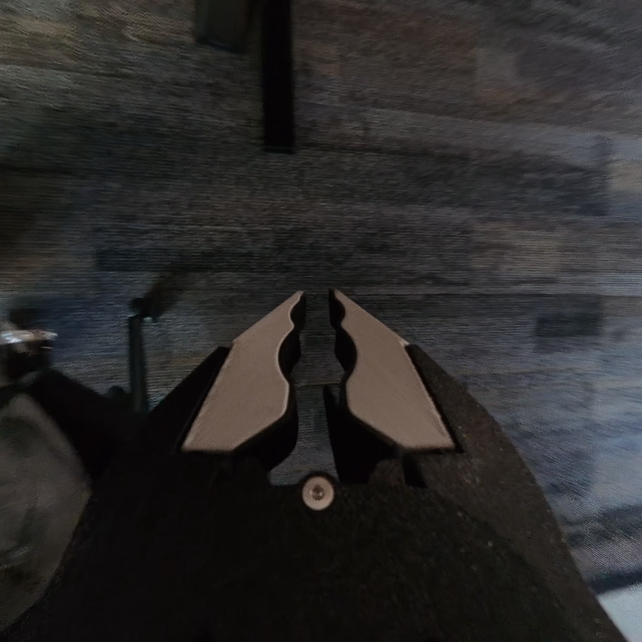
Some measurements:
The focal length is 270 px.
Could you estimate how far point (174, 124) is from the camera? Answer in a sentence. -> From where the picture was taken, point (174, 124) is about 64.8cm away.
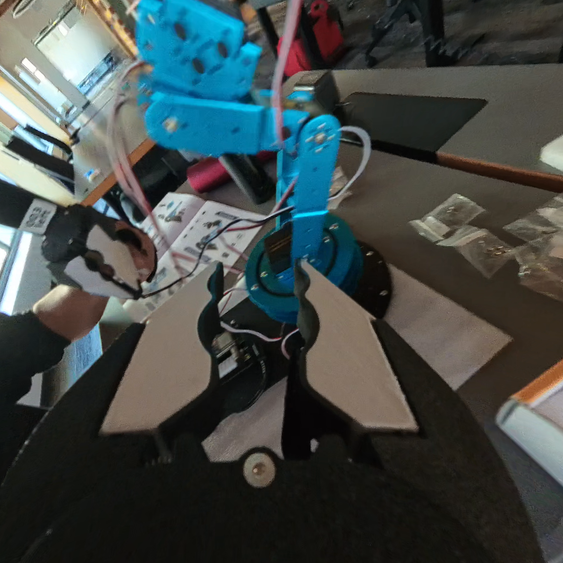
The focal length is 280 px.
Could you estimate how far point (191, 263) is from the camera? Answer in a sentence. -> From where the picture was taken, point (191, 263) is about 51.9cm away.
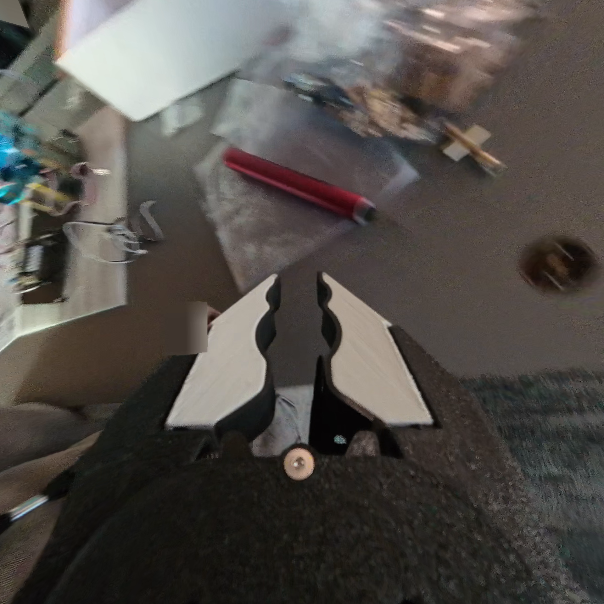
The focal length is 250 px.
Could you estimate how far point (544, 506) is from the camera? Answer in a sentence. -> From where the picture was taken, point (544, 506) is about 66.1cm away.
